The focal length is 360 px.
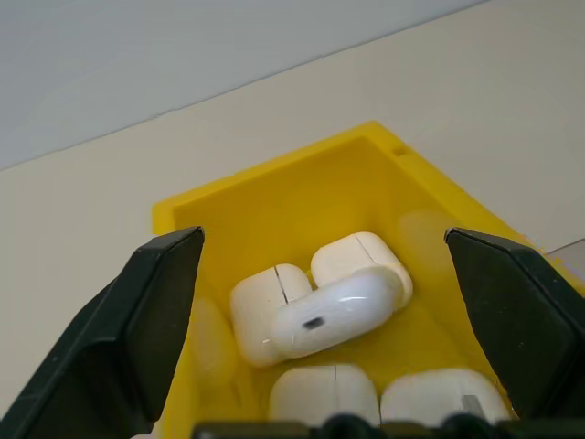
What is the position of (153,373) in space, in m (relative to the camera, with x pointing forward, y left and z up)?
(0.067, 0.026, -0.029)

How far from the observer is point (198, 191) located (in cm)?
17.1

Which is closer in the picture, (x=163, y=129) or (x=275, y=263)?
(x=275, y=263)

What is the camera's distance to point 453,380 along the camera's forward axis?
0.430ft

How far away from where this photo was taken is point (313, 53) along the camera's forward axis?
1.349 ft

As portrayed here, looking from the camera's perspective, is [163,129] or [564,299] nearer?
[564,299]

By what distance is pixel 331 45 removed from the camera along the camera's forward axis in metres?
0.409

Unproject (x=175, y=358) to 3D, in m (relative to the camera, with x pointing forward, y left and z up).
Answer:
(0.078, 0.025, -0.030)

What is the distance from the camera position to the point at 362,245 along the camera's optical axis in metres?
0.184

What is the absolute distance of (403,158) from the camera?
163 millimetres

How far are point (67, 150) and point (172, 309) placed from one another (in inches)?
17.09

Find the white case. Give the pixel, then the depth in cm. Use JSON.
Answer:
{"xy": [334, 310], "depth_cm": 15.4}

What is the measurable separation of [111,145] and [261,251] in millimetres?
295

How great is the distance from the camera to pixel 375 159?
0.177 metres

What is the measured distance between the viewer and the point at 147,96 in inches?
16.06

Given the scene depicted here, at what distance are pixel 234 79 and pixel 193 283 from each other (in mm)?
367

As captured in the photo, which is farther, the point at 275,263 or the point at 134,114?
the point at 134,114

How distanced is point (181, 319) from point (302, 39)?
39.3cm
